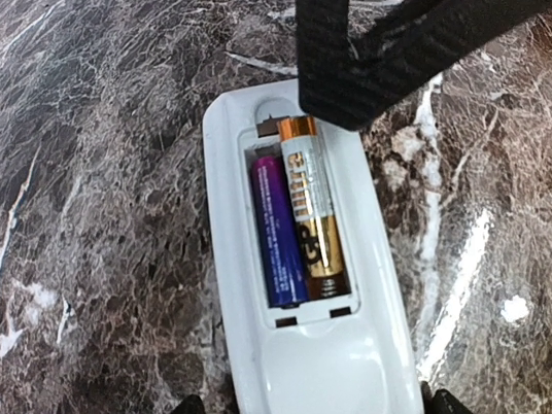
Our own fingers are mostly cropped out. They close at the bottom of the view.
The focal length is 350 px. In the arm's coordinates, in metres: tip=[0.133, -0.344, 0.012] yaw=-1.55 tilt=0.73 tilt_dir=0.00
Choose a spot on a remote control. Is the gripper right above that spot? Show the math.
Remote control: at (324, 384)
Going straight down, the gripper lands at: (319, 413)
Offset right in the image ≈ 0.001 m
Offset up in the image ≈ 0.011 m
Image right, in the arm's axes = (cos(yaw), sin(yaw)) = (cos(-1.55), sin(-1.55)) = (0.021, -1.000)
Image up, in the arm's axes = (-sin(yaw), cos(yaw)) = (1.000, 0.021)
Move = offset right × image right + offset up × image up = 0.001 × (0.021, -1.000) + 0.011 × (1.000, 0.021) = (0.011, -0.001) m
Goal = tip + move = (0.133, -0.344) + (0.011, -0.001) = (0.144, -0.345) m
Length of the move = √(0.011² + (-0.001)²) = 0.011 m
Lined up (within 0.02 m)? 0.011 < 0.02, so yes
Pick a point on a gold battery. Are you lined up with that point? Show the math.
Gold battery: at (314, 214)
Going straight down, the gripper lands at: (319, 413)
Offset right in the image ≈ -0.001 m
Offset up in the image ≈ 0.053 m
Image right, in the arm's axes = (cos(yaw), sin(yaw)) = (cos(-1.55), sin(-1.55)) = (0.021, -1.000)
Image up, in the arm's axes = (-sin(yaw), cos(yaw)) = (1.000, 0.021)
Move = offset right × image right + offset up × image up = -0.001 × (0.021, -1.000) + 0.053 × (1.000, 0.021) = (0.053, 0.002) m
Goal = tip + move = (0.133, -0.344) + (0.053, 0.002) = (0.186, -0.342) m
Length of the move = √(0.053² + 0.002²) = 0.053 m
Lined up (within 0.02 m)? 0.053 ≥ 0.02, so no
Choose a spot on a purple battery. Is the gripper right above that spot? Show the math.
Purple battery: at (278, 230)
Going straight down, the gripper lands at: (319, 413)
Offset right in the image ≈ -0.010 m
Offset up in the image ≈ 0.050 m
Image right, in the arm's axes = (cos(yaw), sin(yaw)) = (cos(-1.55), sin(-1.55)) = (0.021, -1.000)
Image up, in the arm's axes = (-sin(yaw), cos(yaw)) = (1.000, 0.021)
Move = offset right × image right + offset up × image up = -0.010 × (0.021, -1.000) + 0.050 × (1.000, 0.021) = (0.050, 0.011) m
Goal = tip + move = (0.133, -0.344) + (0.050, 0.011) = (0.183, -0.333) m
Length of the move = √(0.050² + 0.011²) = 0.051 m
Lined up (within 0.02 m)? 0.051 ≥ 0.02, so no
